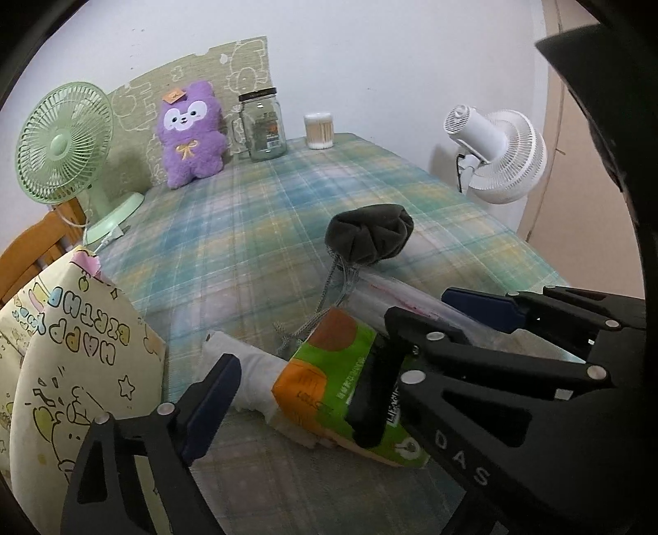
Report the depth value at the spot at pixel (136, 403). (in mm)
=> 94 mm
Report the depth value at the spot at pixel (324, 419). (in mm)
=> 92 mm
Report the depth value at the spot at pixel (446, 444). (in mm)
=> 46 mm
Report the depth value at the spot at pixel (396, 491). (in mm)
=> 87 mm
